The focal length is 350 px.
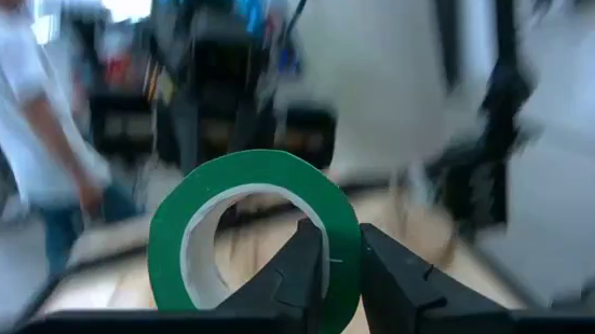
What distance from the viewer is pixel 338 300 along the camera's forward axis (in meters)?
0.096

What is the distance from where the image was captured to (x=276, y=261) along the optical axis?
0.078 meters

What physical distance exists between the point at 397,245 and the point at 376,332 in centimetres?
2.2

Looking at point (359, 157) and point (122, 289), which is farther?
point (122, 289)

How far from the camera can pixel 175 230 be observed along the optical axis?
0.338ft

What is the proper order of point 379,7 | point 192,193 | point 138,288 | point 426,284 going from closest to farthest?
point 426,284, point 192,193, point 379,7, point 138,288

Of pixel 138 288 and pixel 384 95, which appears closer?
pixel 384 95

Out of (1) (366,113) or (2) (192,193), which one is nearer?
(2) (192,193)

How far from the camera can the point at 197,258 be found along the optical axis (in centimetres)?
11.0

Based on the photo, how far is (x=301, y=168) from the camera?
10.2 cm

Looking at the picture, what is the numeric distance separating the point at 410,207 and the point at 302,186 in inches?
19.70

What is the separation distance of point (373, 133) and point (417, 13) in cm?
12.7

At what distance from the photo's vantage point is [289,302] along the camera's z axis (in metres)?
0.060

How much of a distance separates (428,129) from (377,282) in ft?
1.108

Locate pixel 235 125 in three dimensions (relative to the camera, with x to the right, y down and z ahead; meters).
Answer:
(-0.045, -0.030, 0.259)

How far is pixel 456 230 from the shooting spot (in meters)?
0.493

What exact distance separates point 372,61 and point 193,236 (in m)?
0.298

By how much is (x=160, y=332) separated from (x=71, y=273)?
0.841 meters

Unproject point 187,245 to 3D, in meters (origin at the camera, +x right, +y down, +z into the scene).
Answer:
(-0.032, 0.023, 0.103)

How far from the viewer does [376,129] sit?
1.263 ft

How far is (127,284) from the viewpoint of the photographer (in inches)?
24.92

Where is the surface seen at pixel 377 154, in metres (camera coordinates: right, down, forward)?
(0.091, -0.014, 0.398)

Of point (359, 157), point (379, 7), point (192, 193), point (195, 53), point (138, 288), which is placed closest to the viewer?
point (192, 193)
